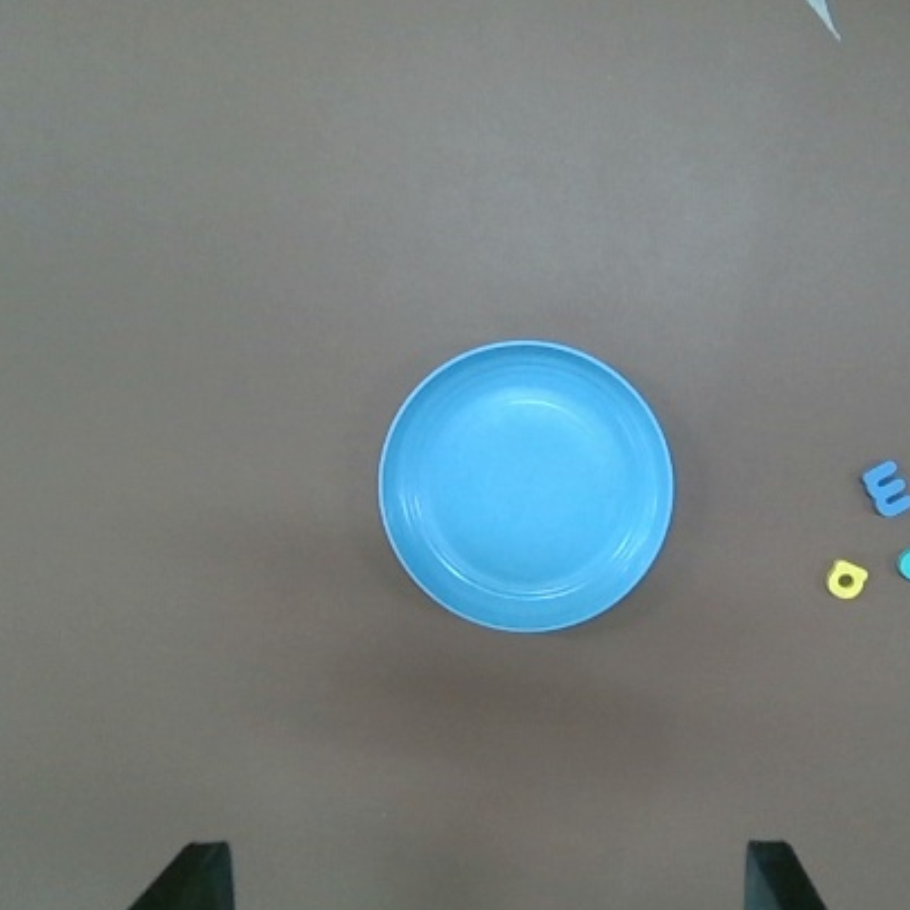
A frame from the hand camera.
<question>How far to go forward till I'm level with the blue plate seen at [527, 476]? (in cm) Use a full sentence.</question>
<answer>Ignoring sideways offset, the blue plate seen at [527, 476] is ahead of the fingertips along the tool axis by 44.2 centimetres.</answer>
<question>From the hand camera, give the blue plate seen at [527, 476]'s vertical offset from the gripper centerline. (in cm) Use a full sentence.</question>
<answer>To bring the jaws onto the blue plate seen at [527, 476] vertically in the wrist view, the gripper should travel 6.2 centimetres up.</answer>
